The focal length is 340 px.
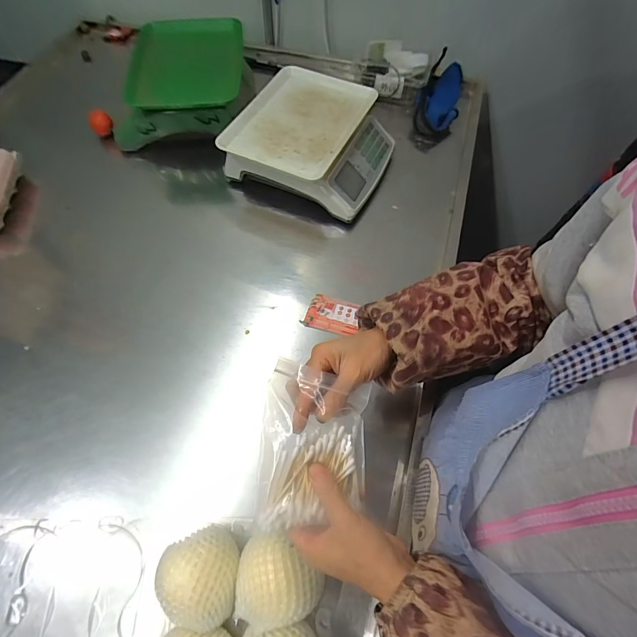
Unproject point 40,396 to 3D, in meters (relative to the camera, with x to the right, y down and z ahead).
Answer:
(-0.415, 0.117, 0.479)

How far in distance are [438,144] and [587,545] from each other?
2.706 feet

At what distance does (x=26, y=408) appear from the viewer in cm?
47.0

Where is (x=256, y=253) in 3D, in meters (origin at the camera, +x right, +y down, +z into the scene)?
(-0.118, -0.119, 0.649)

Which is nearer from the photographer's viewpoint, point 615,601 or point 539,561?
point 615,601

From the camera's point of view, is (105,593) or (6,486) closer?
(105,593)

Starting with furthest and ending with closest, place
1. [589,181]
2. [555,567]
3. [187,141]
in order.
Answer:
[589,181], [187,141], [555,567]

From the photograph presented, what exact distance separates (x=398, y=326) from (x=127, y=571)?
1.396ft

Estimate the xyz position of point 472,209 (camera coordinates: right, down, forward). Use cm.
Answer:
(48.5, -33.8, 115.7)

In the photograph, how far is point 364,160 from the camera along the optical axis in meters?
0.69

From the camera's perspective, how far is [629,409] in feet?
0.58

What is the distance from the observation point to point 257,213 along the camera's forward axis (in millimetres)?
701

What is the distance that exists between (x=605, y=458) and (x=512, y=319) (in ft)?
0.71

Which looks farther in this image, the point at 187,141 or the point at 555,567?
the point at 187,141

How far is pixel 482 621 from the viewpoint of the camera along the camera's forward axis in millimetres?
224

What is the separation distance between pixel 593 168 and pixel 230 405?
1.13 metres

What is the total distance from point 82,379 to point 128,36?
0.94 meters

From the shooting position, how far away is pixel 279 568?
32.3cm

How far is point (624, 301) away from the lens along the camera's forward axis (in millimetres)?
197

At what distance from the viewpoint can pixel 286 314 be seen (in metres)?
0.57

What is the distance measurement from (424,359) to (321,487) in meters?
0.15

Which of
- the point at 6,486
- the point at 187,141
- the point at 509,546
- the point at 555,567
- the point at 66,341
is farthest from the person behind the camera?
the point at 187,141

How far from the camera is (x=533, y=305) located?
1.197 ft
